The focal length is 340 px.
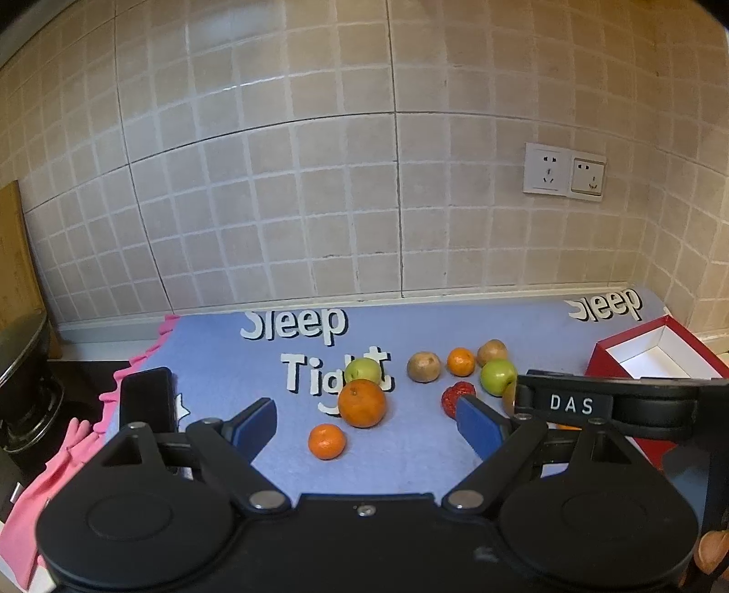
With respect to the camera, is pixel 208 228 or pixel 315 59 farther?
pixel 208 228

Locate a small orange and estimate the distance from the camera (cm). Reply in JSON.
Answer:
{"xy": [327, 440], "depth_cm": 34.9}

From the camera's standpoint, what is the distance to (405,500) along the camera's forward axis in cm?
6.0

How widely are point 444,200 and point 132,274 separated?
586 mm

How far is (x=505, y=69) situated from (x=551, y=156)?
6.29 inches

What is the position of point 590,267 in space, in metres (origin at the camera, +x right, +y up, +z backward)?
(0.447, 0.095, -0.555)

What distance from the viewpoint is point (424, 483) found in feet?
1.053

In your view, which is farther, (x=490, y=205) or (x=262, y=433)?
(x=490, y=205)

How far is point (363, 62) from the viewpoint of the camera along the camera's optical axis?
38.0 centimetres

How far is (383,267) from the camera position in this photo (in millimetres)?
561

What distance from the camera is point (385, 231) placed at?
52.6 cm

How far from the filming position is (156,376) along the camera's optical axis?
1.229 ft

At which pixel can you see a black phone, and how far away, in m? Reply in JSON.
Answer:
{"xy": [147, 405], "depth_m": 0.339}

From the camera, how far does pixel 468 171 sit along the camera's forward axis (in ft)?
1.541

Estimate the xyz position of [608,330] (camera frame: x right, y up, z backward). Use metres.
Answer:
(0.436, -0.027, -0.488)

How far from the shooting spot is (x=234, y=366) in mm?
462

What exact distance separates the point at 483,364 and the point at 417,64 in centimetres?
43.9

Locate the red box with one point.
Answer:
(656, 351)

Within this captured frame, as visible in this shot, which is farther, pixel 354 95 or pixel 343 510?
pixel 354 95

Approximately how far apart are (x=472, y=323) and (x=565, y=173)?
30.7 cm
